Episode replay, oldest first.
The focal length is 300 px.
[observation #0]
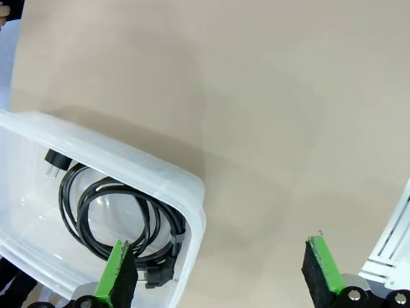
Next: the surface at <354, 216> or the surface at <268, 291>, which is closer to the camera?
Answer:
surface at <354, 216>
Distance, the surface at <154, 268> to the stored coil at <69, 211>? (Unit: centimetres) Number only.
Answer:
15.2
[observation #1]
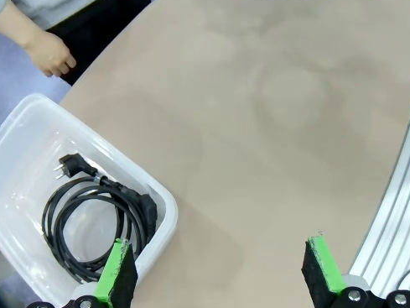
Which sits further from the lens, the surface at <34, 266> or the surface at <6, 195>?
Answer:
surface at <6, 195>
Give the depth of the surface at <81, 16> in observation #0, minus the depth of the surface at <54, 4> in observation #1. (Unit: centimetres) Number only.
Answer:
-23.1
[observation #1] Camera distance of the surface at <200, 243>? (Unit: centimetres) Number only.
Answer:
43.2
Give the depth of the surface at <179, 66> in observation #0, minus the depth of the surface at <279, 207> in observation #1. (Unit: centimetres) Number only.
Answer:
-8.3
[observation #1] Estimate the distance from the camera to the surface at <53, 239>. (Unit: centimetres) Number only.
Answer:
42.3
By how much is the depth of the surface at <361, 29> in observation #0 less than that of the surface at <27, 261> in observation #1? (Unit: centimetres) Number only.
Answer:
5.7
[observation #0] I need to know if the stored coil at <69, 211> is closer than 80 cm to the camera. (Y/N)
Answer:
Y
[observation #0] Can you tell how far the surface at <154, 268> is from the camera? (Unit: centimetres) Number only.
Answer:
39.3
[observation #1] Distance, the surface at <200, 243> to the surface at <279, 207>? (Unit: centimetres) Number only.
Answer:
13.0
